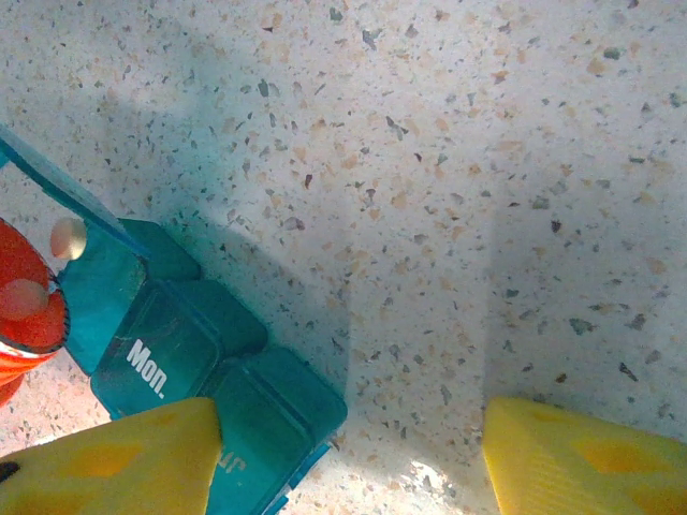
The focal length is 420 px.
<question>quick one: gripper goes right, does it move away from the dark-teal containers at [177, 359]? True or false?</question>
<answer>True.</answer>
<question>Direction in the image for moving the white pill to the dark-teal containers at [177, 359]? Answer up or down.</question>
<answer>Down.</answer>
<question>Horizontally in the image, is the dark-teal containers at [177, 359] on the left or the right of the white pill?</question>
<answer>Right.</answer>
